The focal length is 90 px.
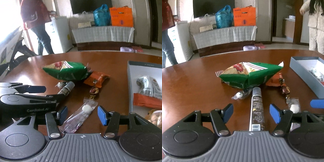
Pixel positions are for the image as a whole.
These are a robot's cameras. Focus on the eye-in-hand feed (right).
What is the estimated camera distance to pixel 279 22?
292.2cm

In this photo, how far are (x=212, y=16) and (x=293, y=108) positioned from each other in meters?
2.103

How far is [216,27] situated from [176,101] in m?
1.843

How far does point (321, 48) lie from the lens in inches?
40.25

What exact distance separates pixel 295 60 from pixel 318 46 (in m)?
1.403

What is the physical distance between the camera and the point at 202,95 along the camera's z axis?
23.4 cm

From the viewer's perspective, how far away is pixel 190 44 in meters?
1.740

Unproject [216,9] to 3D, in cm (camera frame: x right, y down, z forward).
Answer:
(-58.7, -149.3, 145.2)

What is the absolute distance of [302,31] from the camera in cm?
209.1

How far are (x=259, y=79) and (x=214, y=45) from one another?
1.743m

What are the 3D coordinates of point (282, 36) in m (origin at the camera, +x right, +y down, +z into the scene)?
(1.573, -1.811, 3.178)

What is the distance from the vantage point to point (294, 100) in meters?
0.186

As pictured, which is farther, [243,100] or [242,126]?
[243,100]

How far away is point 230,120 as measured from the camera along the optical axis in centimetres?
17.4

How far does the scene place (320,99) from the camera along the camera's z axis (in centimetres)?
12.0

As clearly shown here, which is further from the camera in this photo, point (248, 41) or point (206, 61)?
point (248, 41)

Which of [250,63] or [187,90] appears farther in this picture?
[187,90]
